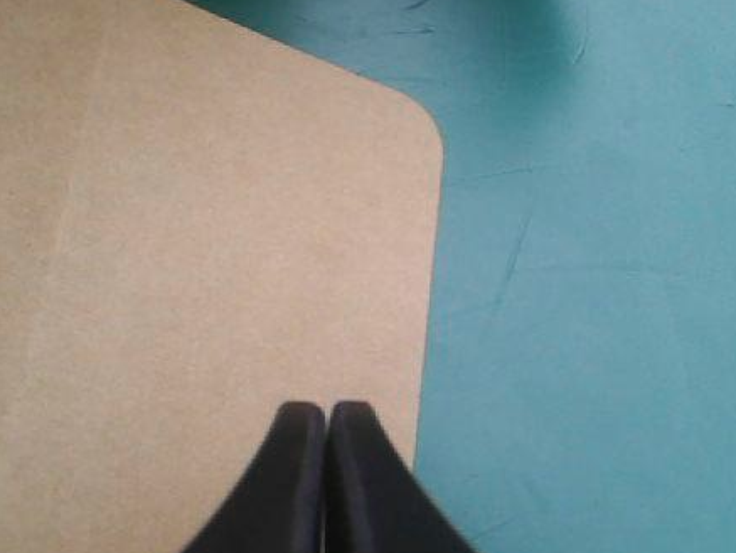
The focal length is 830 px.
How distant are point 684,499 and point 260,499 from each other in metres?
0.138

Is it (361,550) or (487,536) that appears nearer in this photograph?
(361,550)

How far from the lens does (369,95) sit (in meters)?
0.220

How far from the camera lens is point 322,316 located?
0.202 metres

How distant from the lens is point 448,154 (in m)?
0.219

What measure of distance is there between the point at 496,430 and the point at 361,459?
106 mm

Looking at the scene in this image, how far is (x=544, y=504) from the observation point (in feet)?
0.644

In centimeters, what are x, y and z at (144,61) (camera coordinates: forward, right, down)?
(21.5, -5.9, -5.7)

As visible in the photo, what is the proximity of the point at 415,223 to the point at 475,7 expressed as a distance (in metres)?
0.067

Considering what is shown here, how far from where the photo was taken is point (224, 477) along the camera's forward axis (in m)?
0.191

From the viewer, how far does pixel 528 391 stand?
0.666 feet

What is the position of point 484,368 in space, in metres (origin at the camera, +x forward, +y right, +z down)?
(0.204, 0.028, 0.022)

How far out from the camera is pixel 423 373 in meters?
0.203

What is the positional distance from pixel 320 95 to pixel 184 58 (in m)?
0.038

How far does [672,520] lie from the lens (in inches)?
7.72

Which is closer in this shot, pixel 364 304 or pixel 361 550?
pixel 361 550

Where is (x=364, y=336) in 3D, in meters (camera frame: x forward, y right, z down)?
(0.202, -0.001, 0.014)

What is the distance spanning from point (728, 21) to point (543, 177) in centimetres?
7.1

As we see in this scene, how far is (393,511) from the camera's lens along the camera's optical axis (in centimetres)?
8.9

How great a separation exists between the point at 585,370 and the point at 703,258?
0.042 meters

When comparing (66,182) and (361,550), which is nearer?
(361,550)
